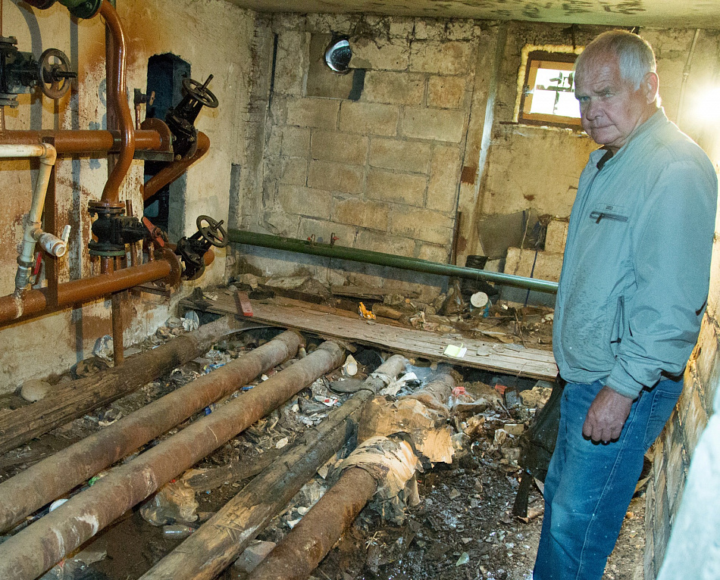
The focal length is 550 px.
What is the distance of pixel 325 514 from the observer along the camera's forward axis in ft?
8.29

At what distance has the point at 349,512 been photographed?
8.59 feet

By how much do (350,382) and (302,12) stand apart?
384 cm

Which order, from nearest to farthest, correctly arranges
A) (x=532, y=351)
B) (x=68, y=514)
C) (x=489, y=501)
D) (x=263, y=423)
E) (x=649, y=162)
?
(x=649, y=162) → (x=68, y=514) → (x=489, y=501) → (x=263, y=423) → (x=532, y=351)

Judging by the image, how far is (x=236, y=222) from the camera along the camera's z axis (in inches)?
237

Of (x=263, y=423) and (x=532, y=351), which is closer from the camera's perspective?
(x=263, y=423)

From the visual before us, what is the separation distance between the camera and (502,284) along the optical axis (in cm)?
526

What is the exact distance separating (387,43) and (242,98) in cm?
160

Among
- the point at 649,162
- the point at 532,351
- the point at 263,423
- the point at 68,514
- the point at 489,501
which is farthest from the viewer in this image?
the point at 532,351

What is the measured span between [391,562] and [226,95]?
4536 millimetres

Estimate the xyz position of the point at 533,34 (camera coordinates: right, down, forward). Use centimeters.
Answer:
(169, -248, 531)

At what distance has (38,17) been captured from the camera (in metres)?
3.37

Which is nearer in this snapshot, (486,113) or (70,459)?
(70,459)

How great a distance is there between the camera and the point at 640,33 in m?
4.97

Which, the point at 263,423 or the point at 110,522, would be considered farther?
the point at 263,423

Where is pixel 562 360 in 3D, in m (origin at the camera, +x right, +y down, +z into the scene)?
(0.76, 0.26, 2.06)

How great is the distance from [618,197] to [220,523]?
2146 millimetres

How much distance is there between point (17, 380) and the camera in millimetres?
3740

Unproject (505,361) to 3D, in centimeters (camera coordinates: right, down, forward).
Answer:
(121, 60, 455)

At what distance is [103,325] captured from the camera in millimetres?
4375

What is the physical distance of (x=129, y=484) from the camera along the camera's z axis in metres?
2.50

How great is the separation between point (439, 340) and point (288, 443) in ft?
6.05

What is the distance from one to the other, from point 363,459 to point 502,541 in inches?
33.0
